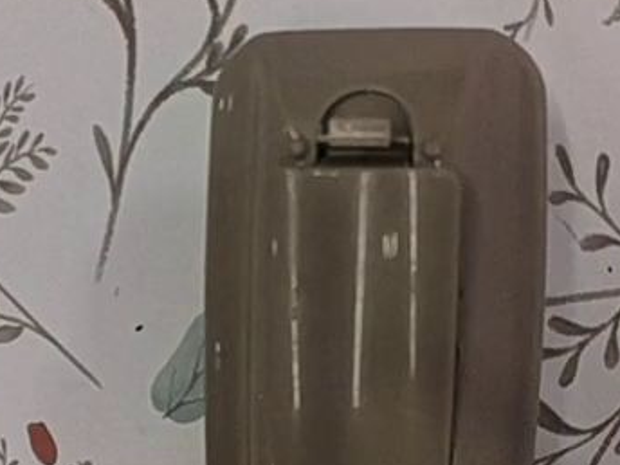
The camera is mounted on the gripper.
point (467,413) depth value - 7.2 centimetres
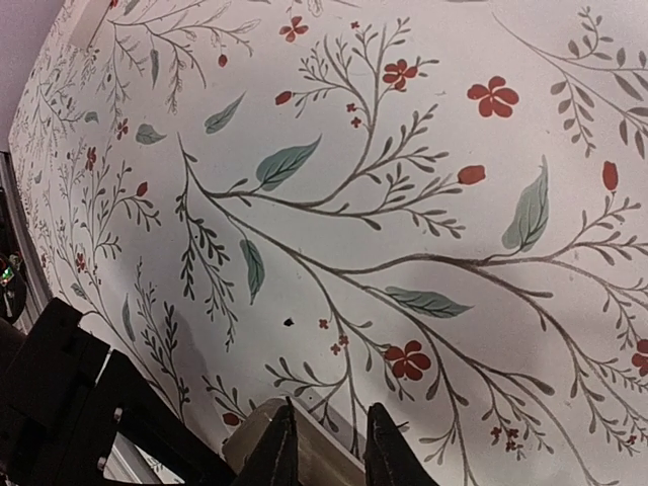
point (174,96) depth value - 16.9 centimetres
